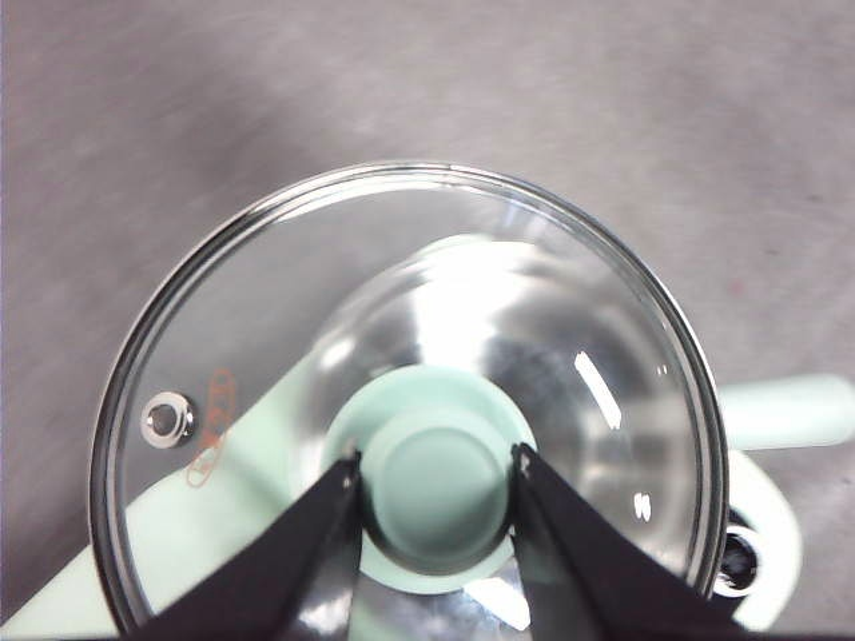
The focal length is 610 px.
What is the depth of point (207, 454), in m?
0.153
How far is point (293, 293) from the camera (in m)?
0.159
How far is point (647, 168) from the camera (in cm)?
41.0
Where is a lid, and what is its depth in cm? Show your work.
Position in the image: (417, 314)
Edges: (103, 401), (714, 401)
Size in the image = 714 - 103 = 611 px
Real size ≈ 15.5 cm
Distance = focal length × real size / size in the image = 610 × 15.5 / 611 = 15.5 cm
